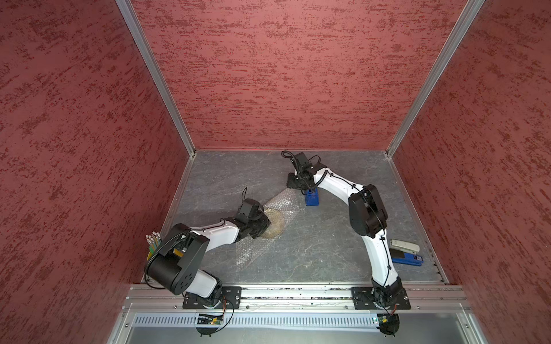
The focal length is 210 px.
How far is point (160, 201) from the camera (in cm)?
96.7
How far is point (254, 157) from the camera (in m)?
1.203
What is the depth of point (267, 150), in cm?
126.4
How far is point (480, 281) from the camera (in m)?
0.707
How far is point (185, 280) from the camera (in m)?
0.448
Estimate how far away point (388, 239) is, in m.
0.907
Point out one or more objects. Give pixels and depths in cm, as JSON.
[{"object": "white stapler", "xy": [410, 247], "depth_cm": 84.3}, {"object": "bundle of pencils", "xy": [154, 239], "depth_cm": 71.6}, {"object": "blue stapler", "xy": [409, 259], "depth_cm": 81.9}]
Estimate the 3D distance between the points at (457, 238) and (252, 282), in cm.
80.4
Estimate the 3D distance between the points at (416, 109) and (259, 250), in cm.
100.5
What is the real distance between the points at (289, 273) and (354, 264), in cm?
26.7
